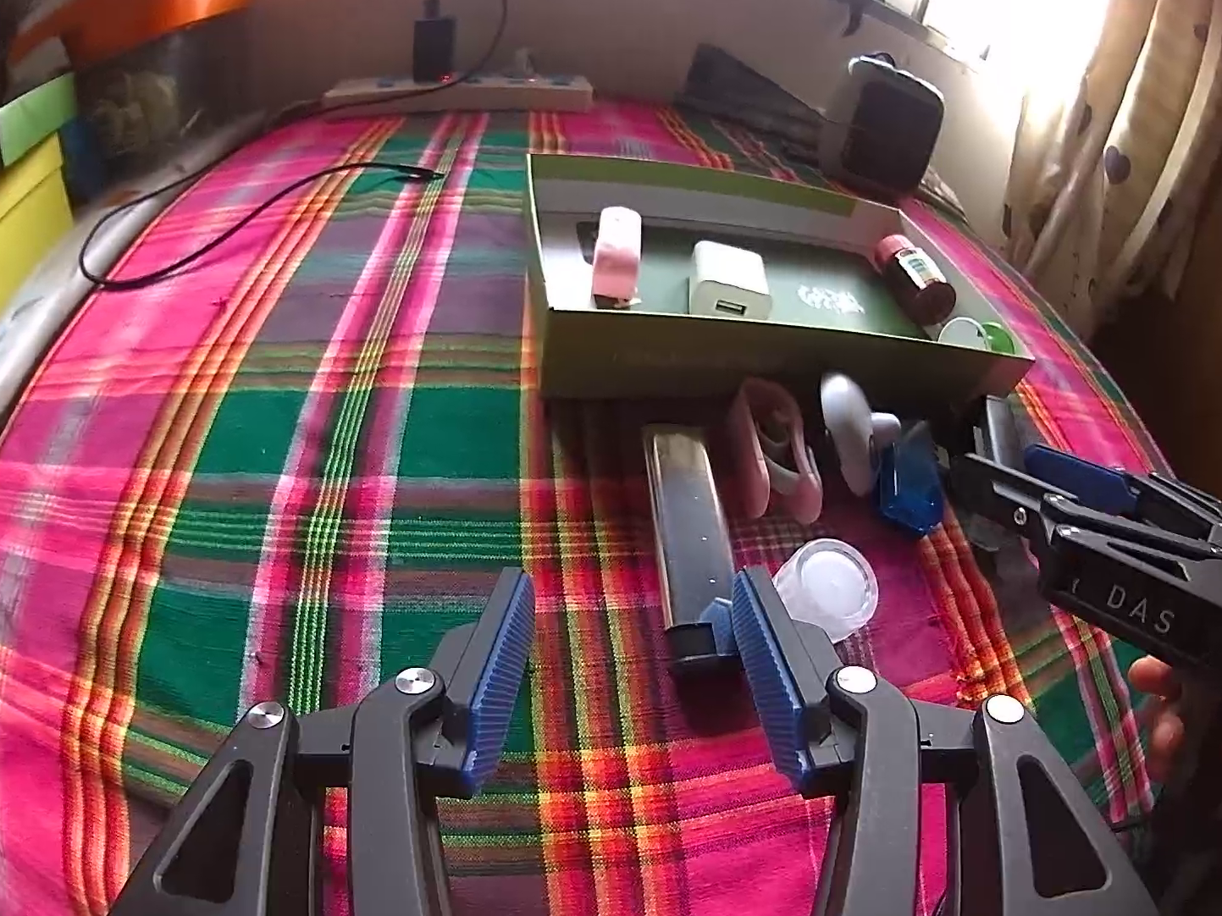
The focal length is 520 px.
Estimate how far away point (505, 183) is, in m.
0.277
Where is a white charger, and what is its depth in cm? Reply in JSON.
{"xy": [727, 284], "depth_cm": 19.8}
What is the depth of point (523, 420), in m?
0.164
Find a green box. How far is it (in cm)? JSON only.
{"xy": [647, 361], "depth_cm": 16.1}
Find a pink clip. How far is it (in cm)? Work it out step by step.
Pixel: (774, 460)
Endpoints: (758, 378), (785, 510)
Span in pixels = sqrt((785 - 758)**2 + (510 - 378)**2) = 135 px
True span ~ 4.4 cm
Depth = focal length * true span / span in pixels = 520 * 4.4 / 135 = 16.9 cm
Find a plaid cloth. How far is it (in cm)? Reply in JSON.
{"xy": [271, 467], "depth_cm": 13.3}
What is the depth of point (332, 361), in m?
0.165
